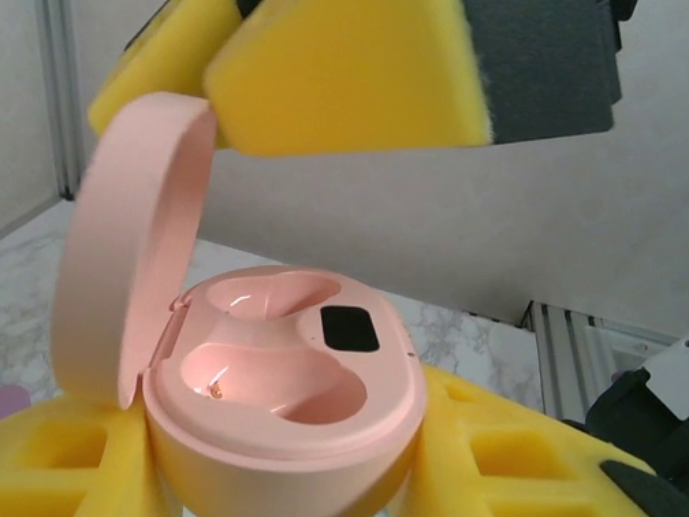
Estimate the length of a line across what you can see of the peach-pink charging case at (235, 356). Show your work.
Actual size ≈ 5.6 cm
Edges: (82, 188), (377, 512)
Size in pixels = √((377 − 82)² + (512 − 188)²) = 438 px
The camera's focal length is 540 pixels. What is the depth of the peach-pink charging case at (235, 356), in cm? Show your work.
Distance from the camera = focal length × actual size ÷ size in pixels = 540 × 5.6 ÷ 438 = 6.9 cm
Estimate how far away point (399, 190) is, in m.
0.727
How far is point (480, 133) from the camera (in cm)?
7.5
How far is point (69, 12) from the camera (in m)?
0.751
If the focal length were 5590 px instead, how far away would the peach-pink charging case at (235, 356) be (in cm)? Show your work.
Distance from the camera = focal length × actual size ÷ size in pixels = 5590 × 5.6 ÷ 438 = 71.5 cm
